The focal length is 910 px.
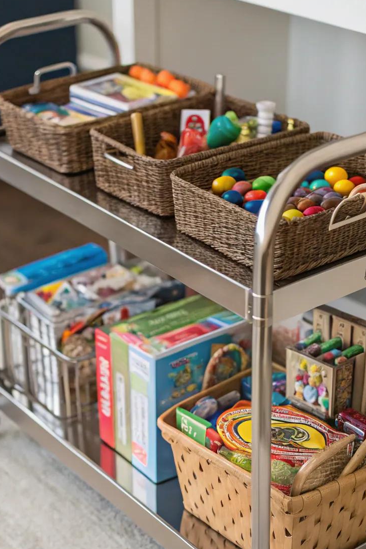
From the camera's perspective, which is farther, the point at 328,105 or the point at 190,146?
the point at 328,105

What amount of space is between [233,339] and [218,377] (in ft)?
0.24

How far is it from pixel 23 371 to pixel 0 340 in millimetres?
328

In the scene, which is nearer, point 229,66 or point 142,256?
point 142,256

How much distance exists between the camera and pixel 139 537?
1.65 meters

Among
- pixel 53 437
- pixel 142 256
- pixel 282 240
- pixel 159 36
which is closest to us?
pixel 282 240

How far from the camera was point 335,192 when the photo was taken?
133 centimetres

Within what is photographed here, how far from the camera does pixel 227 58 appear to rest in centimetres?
207

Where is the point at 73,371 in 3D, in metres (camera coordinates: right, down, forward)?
(-0.22, 0.19, 1.81)

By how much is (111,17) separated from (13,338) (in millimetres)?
2185

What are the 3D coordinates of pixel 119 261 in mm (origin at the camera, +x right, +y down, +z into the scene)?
(-146, -29, 2093)

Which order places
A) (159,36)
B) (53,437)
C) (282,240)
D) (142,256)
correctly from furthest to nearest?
(159,36) > (53,437) > (142,256) > (282,240)

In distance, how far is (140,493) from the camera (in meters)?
1.59

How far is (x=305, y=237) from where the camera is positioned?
119 centimetres

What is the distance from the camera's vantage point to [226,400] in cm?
156

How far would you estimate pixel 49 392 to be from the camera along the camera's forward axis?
1.83 m

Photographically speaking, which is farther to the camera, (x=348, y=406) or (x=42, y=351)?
(x=42, y=351)

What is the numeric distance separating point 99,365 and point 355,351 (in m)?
0.47

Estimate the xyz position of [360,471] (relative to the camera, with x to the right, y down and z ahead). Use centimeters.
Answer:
(26, 29, 135)

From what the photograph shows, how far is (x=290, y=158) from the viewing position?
1.47m

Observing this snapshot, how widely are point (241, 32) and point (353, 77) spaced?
0.89 feet

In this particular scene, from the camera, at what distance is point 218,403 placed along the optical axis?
1555 mm

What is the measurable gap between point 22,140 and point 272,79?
2.41 feet
